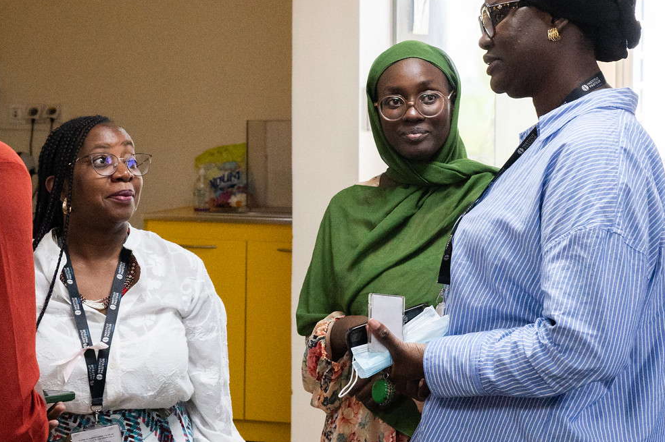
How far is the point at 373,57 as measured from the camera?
5169 mm

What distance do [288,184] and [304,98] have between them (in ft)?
4.50

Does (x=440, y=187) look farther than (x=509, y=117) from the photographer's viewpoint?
No

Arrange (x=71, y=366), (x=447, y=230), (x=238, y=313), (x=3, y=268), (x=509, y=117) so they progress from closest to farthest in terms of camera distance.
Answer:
1. (x=3, y=268)
2. (x=71, y=366)
3. (x=447, y=230)
4. (x=238, y=313)
5. (x=509, y=117)

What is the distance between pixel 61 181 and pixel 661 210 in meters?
1.21

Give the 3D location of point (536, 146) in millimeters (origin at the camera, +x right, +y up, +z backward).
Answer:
(282, 103, -1767)

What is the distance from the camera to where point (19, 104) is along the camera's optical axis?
678 centimetres

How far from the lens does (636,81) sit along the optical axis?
949cm

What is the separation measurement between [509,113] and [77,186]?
5.11 meters

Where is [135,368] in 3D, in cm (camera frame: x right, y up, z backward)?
(-35, -26, -226)

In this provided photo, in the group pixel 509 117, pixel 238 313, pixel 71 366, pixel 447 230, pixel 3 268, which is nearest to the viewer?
pixel 3 268

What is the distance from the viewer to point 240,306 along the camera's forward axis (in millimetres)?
5861

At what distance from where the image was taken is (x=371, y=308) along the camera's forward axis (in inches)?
80.6

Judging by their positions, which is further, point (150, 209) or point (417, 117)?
point (150, 209)

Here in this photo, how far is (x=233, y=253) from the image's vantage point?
19.2 feet

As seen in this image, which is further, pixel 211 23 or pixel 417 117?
pixel 211 23

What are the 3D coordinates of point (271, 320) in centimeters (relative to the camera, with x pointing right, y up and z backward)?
(-28, -45, -581)

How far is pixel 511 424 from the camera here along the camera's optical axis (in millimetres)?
1733

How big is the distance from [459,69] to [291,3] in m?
0.91

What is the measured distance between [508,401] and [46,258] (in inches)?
40.1

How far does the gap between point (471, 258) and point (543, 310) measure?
148mm

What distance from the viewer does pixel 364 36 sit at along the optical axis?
16.6 feet

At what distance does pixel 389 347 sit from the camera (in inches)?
71.8
